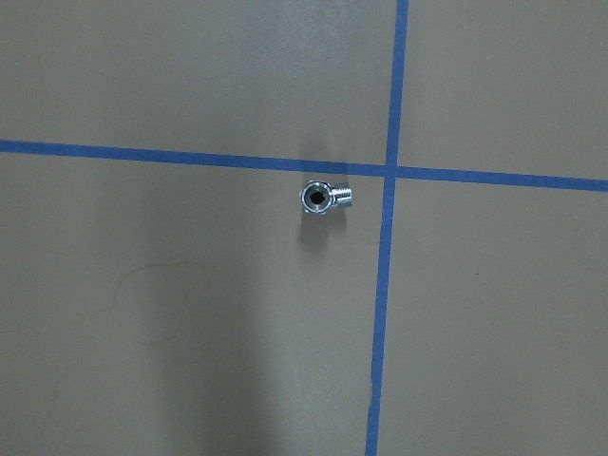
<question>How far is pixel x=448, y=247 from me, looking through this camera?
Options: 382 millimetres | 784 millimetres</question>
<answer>382 millimetres</answer>
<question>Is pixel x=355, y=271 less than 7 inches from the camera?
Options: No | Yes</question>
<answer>No</answer>
